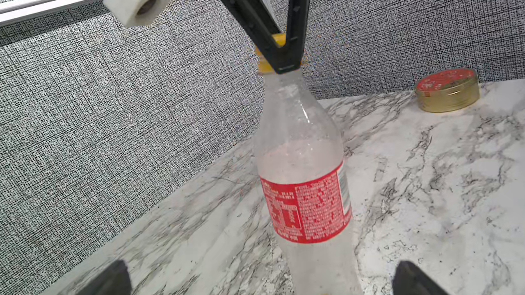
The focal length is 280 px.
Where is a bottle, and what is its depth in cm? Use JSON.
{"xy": [297, 141], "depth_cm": 16.9}
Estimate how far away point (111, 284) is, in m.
0.081
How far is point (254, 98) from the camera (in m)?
0.856
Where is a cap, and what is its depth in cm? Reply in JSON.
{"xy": [448, 89], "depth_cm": 46.6}
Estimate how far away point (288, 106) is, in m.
0.174
